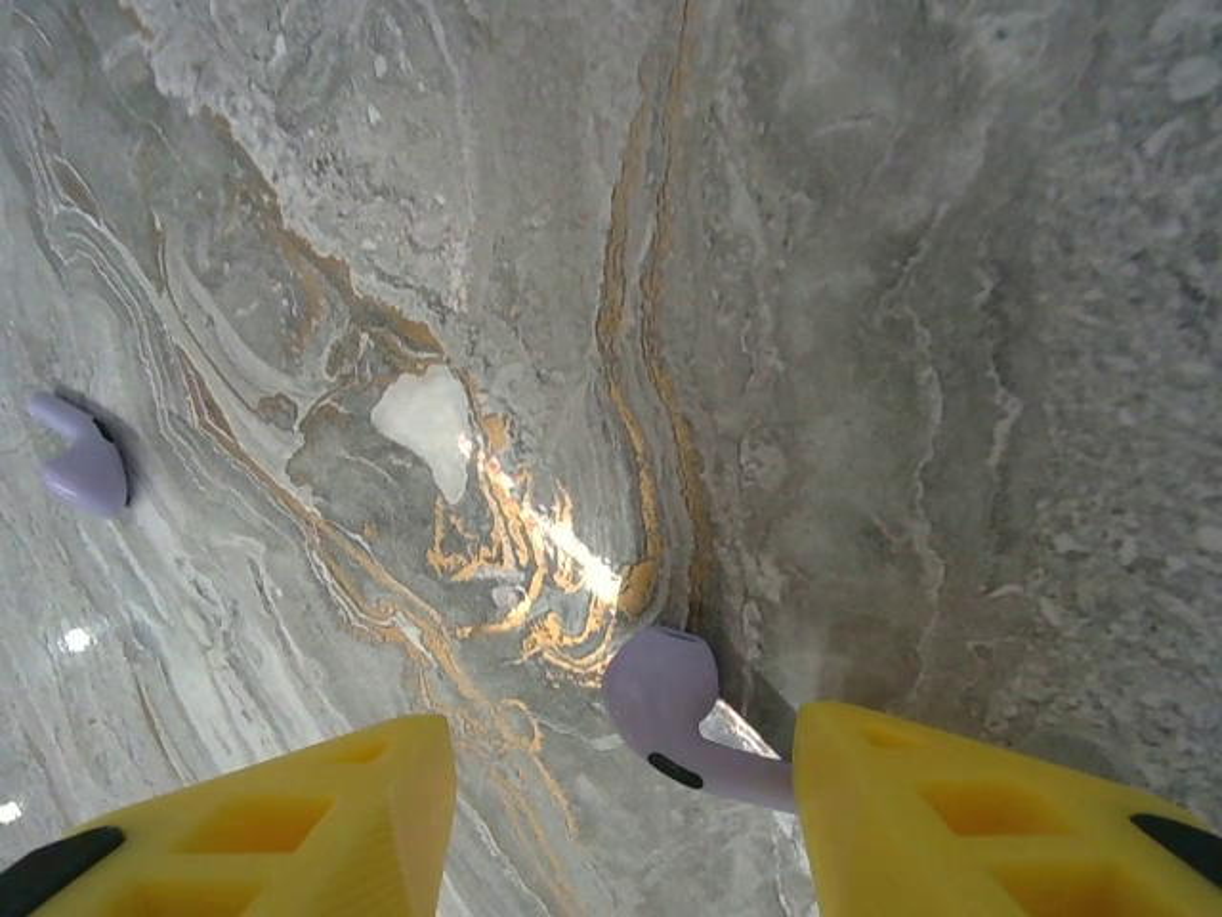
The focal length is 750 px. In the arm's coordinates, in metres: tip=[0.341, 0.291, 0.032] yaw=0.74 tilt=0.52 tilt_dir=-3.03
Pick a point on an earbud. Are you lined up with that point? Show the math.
Earbud: at (669, 700)
Going straight down, the gripper lands at: (646, 713)
Gap right in the image: about 0.003 m
Gap up in the image: about 0.002 m
Image right, in the arm's axes = (cos(yaw), sin(yaw)) = (cos(0.74), sin(0.74)) = (0.738, 0.674)
Image up, in the arm's axes = (-sin(yaw), cos(yaw)) = (-0.674, 0.738)
Move = gap right * image right + gap up * image up = 0.003 * (0.738, 0.674) + 0.002 * (-0.674, 0.738) = (0.001, 0.003) m
Target = tip + move = (0.341, 0.291) + (0.001, 0.003) = (0.342, 0.294) m
Distance to move = sqrt(0.001^2 + 0.003^2) = 0.003 m
Lined up (within 0.02 m)? 0.003 < 0.02, so yes
